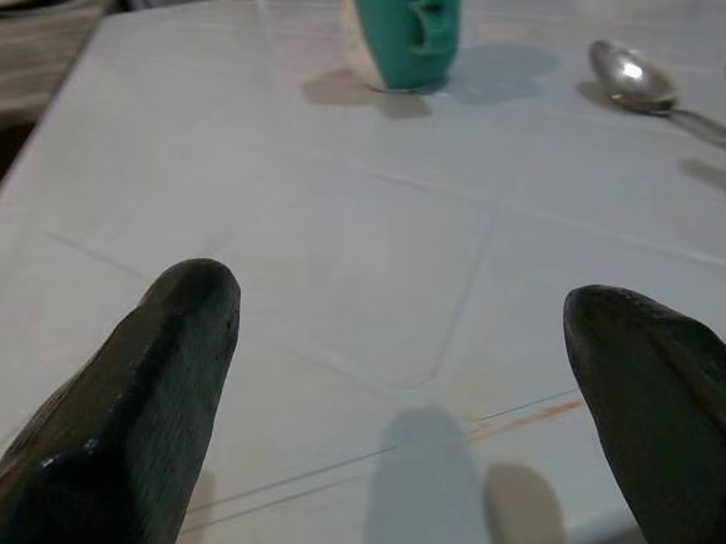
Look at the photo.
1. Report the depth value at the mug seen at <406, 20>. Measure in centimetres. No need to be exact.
around 29 cm
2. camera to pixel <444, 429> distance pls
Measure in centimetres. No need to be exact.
around 14 cm
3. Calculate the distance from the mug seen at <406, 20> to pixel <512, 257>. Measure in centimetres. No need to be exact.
around 17 cm
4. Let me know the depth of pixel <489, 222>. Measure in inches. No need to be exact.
around 9 in
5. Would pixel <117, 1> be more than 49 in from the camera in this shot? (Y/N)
N
